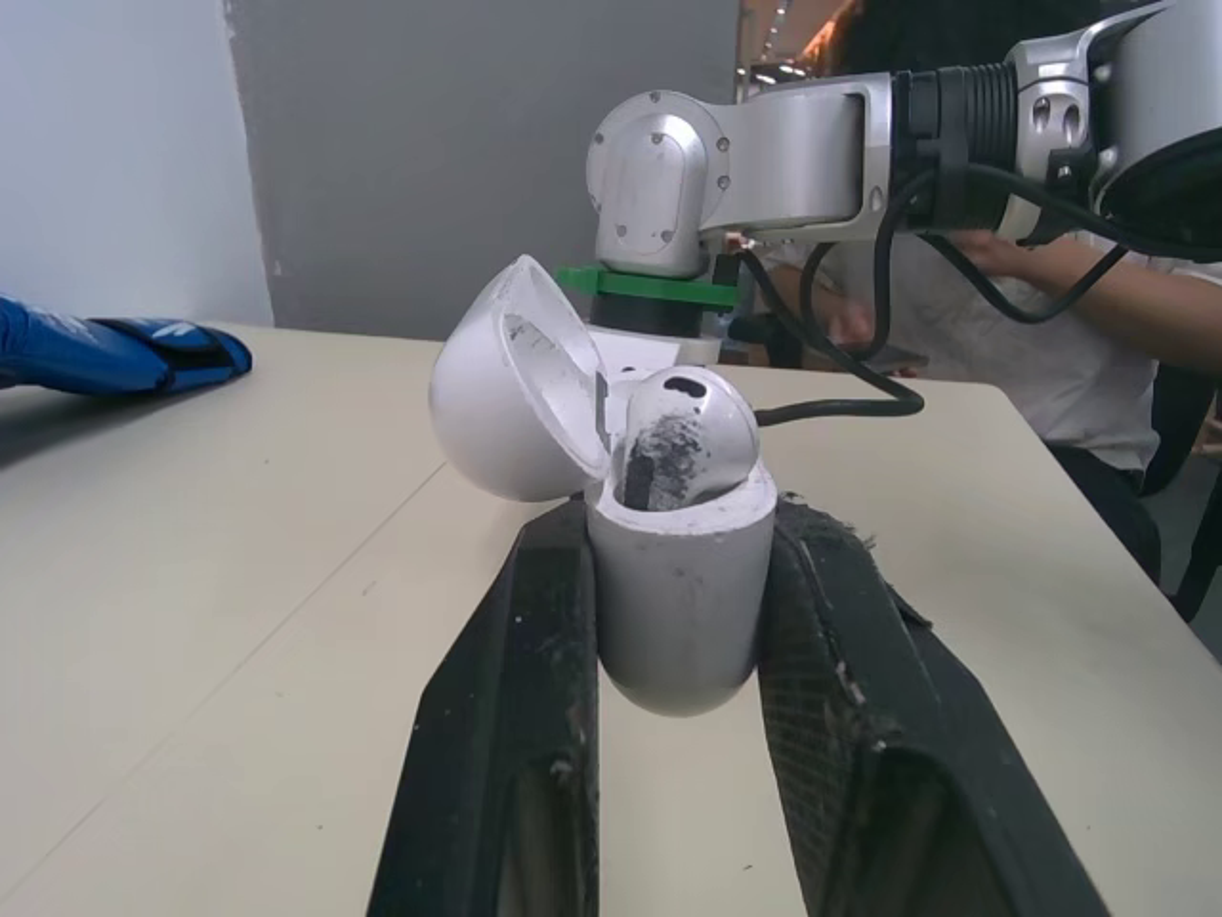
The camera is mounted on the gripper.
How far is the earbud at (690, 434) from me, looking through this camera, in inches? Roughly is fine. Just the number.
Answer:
3
